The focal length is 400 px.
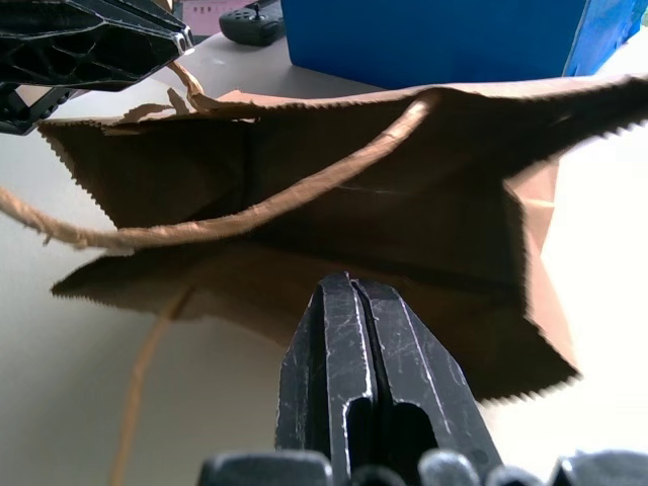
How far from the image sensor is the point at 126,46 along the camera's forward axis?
0.374ft

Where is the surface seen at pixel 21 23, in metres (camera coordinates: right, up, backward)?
(-0.082, 0.061, -0.109)

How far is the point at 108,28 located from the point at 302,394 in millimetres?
112

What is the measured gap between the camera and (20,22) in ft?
0.36

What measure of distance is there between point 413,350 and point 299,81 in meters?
0.45

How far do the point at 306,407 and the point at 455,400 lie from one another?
2.2cm

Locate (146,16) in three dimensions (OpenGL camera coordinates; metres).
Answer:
(-0.049, 0.064, -0.111)

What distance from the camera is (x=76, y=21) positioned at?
11.0 centimetres

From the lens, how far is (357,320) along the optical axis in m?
0.07

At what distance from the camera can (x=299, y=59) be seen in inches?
18.91

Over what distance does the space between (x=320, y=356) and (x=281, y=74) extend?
1.542 ft

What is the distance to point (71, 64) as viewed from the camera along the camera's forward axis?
4.73 inches

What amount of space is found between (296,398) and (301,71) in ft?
1.56

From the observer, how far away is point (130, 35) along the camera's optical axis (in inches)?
4.40

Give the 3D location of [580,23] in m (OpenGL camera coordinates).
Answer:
(0.192, 0.161, -0.289)

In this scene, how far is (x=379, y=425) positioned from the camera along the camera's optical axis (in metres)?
0.06

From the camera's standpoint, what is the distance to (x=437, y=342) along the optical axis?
0.219 feet
